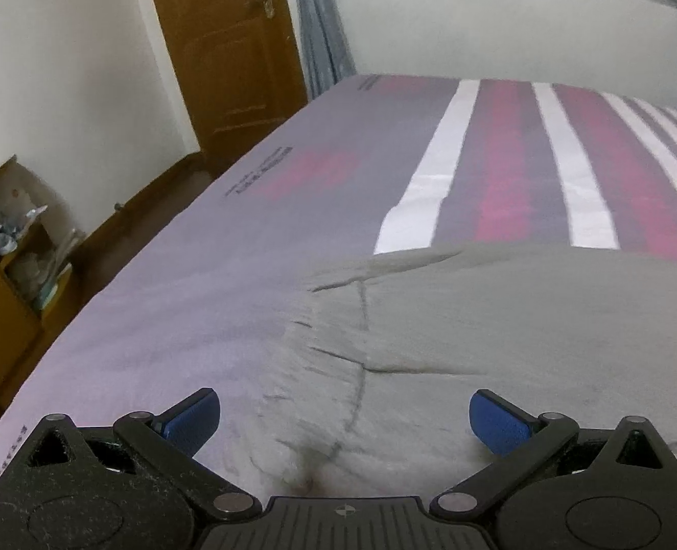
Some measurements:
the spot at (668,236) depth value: 32.2 centimeters
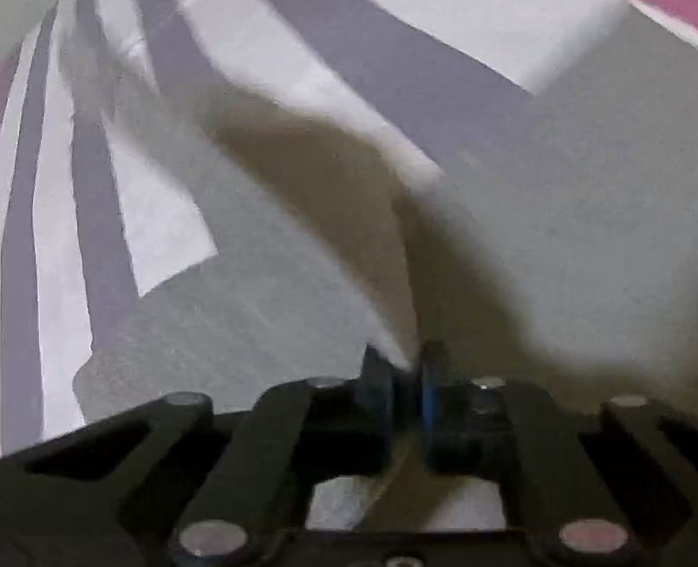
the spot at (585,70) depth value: 23.2 centimeters
